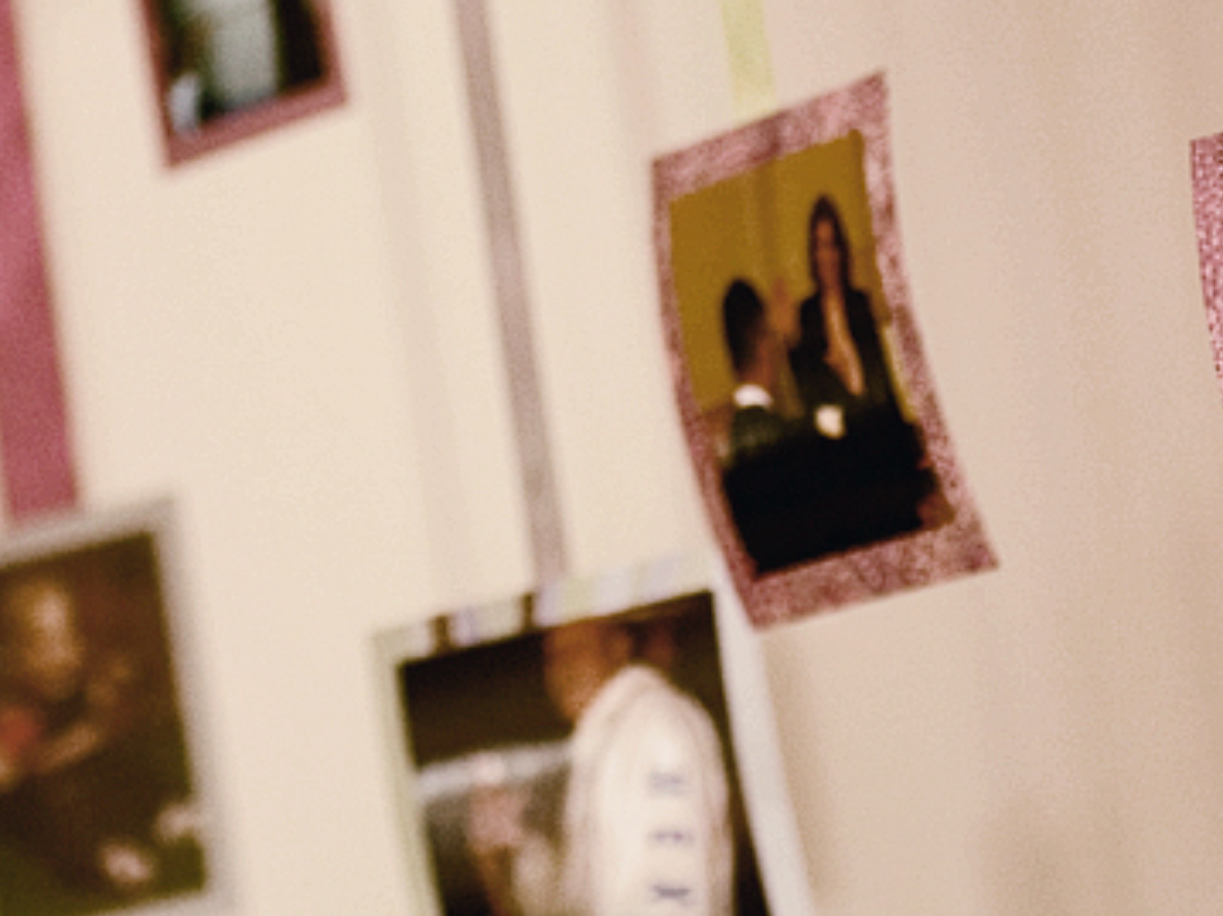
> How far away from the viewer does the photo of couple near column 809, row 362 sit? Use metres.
1.185 m
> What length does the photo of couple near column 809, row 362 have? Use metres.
0.147 m
